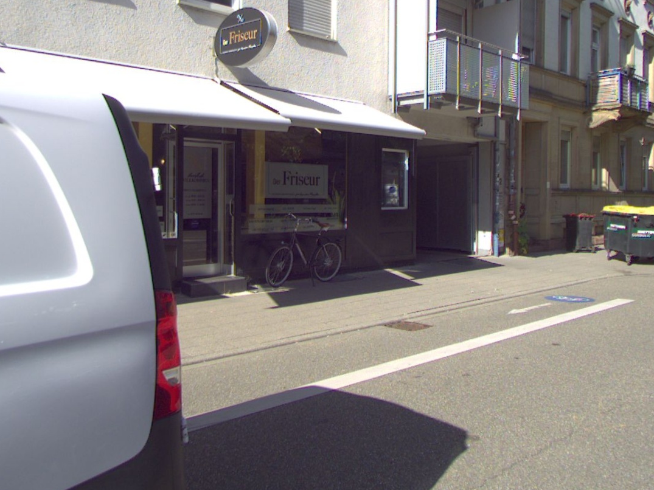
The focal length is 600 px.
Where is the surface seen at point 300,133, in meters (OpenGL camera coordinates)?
(-0.54, 2.15, -12.01)

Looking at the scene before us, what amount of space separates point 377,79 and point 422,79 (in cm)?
87

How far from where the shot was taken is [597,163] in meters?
20.8

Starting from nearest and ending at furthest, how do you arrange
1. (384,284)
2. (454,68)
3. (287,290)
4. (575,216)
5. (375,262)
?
(287,290), (384,284), (454,68), (375,262), (575,216)

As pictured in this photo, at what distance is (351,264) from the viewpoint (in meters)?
11.5

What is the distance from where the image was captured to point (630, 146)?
2222cm

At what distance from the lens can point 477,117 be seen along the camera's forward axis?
562 inches

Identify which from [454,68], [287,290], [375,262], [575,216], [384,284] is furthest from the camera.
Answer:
[575,216]

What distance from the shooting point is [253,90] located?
8.86 m

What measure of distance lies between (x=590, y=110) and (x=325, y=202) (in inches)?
465

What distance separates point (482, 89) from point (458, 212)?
4455mm

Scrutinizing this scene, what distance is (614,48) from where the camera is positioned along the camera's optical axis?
2035 centimetres

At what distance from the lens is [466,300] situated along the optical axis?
9.58m

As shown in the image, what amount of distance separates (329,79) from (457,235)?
670cm

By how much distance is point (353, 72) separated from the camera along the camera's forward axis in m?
11.4

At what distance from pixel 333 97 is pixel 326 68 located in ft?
2.01

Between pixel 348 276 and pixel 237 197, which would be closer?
pixel 237 197

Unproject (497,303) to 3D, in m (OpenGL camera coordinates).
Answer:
(2.56, -0.82, -9.61)

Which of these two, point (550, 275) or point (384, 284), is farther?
point (550, 275)

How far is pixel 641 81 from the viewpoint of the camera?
764 inches

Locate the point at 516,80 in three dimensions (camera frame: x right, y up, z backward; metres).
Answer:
(4.10, 3.47, -13.52)

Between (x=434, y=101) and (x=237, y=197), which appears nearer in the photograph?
(x=237, y=197)

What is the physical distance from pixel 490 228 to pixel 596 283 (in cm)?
401
